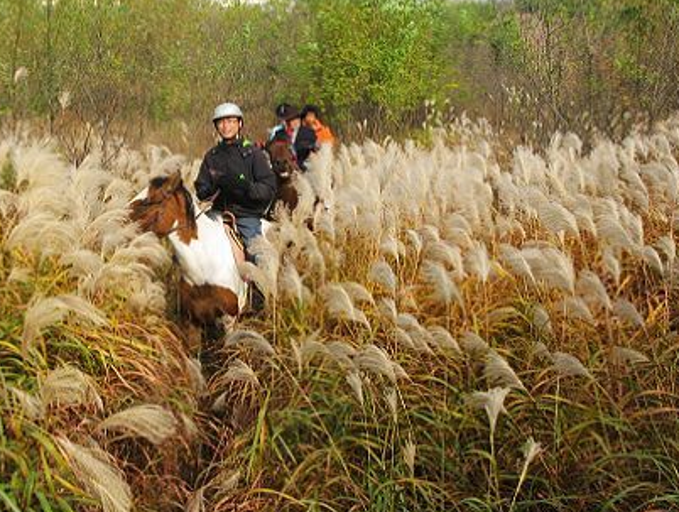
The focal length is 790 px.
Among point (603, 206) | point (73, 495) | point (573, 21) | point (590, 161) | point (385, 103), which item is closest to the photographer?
point (73, 495)

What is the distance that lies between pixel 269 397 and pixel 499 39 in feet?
91.5

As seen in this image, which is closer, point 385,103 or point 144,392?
point 144,392

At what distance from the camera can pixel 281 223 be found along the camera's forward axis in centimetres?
579

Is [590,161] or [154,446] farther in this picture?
[590,161]

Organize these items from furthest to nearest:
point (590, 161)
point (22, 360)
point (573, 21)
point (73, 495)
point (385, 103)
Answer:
point (385, 103) > point (573, 21) > point (590, 161) > point (22, 360) > point (73, 495)

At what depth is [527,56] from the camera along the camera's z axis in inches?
430

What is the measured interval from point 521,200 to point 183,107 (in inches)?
565

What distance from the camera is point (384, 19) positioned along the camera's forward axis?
855 inches

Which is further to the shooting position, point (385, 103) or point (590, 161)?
point (385, 103)

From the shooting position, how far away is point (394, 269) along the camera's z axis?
591 cm

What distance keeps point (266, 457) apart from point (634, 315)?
200cm

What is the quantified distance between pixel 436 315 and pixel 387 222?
110cm

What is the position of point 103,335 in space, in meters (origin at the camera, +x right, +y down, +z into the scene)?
(-1.49, 0.50, 4.89)

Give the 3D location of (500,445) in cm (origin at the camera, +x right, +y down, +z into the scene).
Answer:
(81, 96, 423)

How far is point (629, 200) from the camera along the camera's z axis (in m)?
6.71

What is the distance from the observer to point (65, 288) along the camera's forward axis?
17.1 ft

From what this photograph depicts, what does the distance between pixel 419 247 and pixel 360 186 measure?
1703mm

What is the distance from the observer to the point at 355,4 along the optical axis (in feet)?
72.4

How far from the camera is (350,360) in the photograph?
4.22m

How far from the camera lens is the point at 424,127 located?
2048 cm

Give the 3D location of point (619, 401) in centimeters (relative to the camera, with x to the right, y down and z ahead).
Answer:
(140, 73, 428)

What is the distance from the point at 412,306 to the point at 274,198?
2.16 metres
